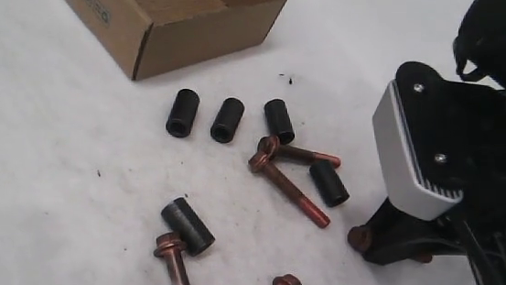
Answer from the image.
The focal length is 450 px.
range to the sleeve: 26.6 centimeters
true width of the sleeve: 1.6 centimeters
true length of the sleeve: 3.5 centimeters
